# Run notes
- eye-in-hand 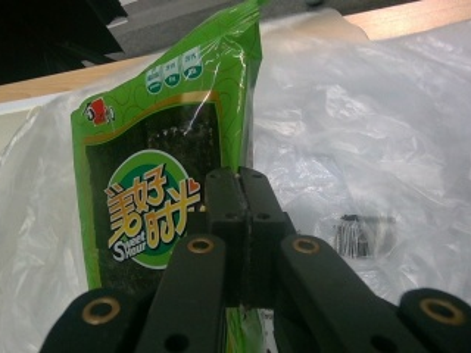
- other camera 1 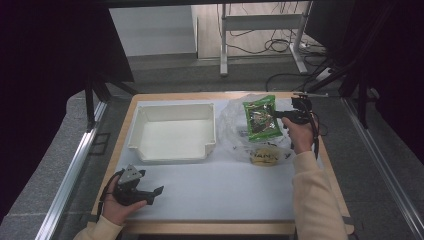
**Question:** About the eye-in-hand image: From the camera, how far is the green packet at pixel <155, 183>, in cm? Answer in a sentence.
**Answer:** The photo places the green packet at pixel <155, 183> at a depth of 13.8 cm.

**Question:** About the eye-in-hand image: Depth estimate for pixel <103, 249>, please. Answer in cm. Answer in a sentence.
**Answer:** The camera is separated from pixel <103, 249> by 15.7 cm.

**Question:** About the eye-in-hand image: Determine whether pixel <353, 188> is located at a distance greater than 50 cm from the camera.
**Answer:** No

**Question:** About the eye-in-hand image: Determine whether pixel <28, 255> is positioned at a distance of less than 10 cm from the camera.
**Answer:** No

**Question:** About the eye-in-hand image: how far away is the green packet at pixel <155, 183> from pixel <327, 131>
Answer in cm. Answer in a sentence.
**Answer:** The segment joining pixel <327, 131> and the green packet at pixel <155, 183> has a length of 13.9 cm.

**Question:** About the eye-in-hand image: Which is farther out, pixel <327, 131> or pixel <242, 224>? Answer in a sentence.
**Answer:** Between pixel <327, 131> and pixel <242, 224>, the more distant from the lens is pixel <327, 131>.

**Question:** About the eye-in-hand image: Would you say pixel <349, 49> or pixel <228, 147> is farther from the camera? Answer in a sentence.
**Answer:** Comparing pixel <228, 147> and pixel <349, 49>, the more distant object is pixel <349, 49>.

